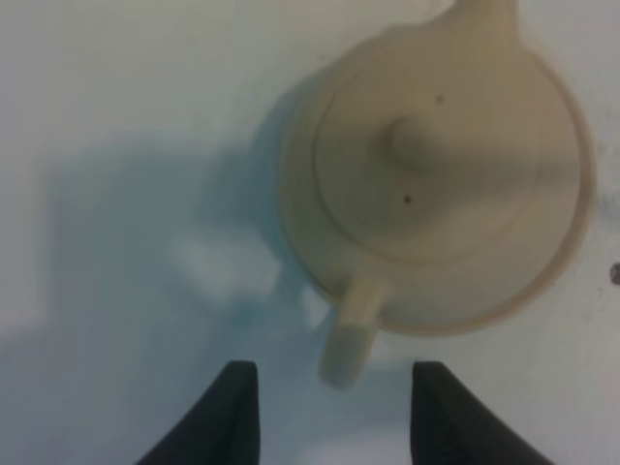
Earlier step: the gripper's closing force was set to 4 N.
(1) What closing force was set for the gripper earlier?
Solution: The gripper's closing force was set to 4 N.
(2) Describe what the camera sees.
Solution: A round, beige object with a small raised knob in the middle and pieces sticking out at its rim sits on a pale surface. Two dark gripper fingers reach in from the bottom of the view, and soft shadows fall across the surface. The picture is somewhat blurry.
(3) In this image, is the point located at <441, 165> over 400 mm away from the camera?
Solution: no
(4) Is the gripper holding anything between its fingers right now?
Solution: No, the gripper's fingers are open with nothing held between them.
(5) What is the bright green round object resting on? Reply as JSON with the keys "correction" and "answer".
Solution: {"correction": "The round object is beige, not bright green.", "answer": "It is resting on a pale surface."}
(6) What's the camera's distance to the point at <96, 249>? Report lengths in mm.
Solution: around 247 mm
